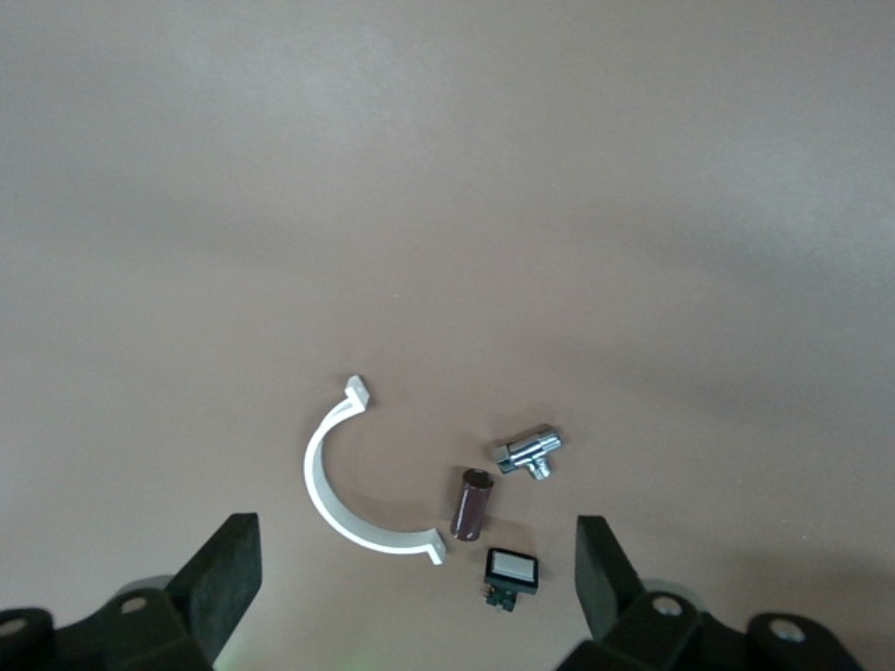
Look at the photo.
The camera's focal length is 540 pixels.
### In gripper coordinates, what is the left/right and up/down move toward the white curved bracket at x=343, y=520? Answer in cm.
left by 9.6 centimeters; down by 14.3 centimeters

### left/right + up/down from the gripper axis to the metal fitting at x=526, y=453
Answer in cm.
right by 7.5 centimeters; down by 6.2 centimeters

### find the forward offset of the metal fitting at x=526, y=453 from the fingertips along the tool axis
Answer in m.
0.304 meters

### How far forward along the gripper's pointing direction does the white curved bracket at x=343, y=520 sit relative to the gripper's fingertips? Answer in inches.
13.7 inches

